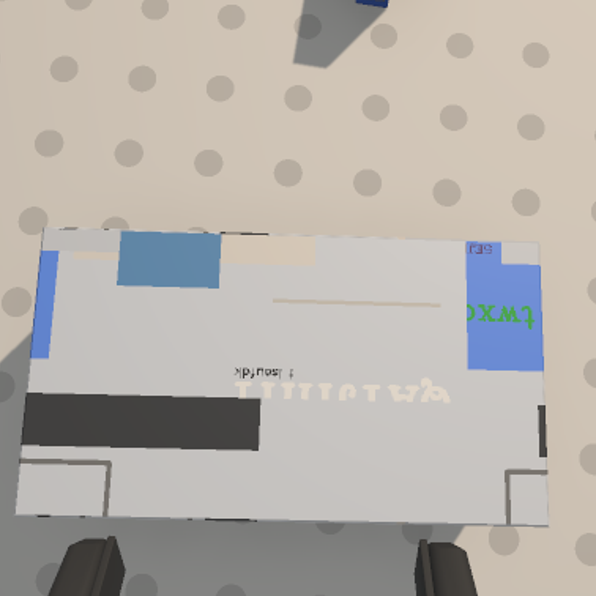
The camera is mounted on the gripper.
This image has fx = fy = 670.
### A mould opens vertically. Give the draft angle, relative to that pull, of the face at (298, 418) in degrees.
90 deg

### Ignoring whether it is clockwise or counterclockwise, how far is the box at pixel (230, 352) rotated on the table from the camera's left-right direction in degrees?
2 deg

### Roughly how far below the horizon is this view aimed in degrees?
83 deg

